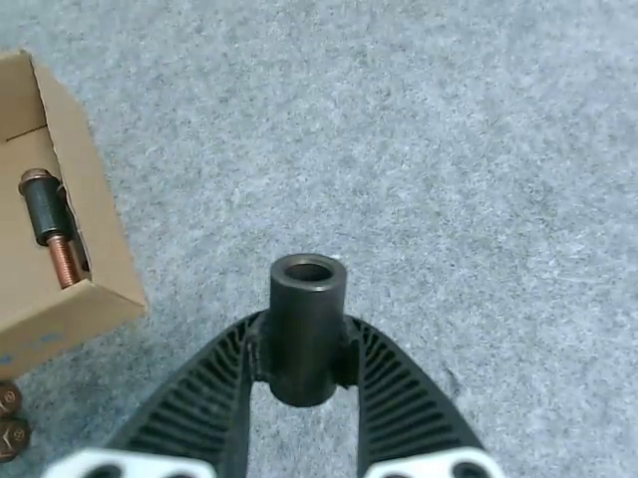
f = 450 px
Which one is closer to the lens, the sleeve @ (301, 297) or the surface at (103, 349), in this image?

the sleeve @ (301, 297)

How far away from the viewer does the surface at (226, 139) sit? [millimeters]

270 mm

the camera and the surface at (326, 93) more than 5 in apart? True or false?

true

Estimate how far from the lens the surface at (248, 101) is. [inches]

11.0 in

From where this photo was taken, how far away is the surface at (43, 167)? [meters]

0.274 m

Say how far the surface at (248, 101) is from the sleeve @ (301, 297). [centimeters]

20.5 cm

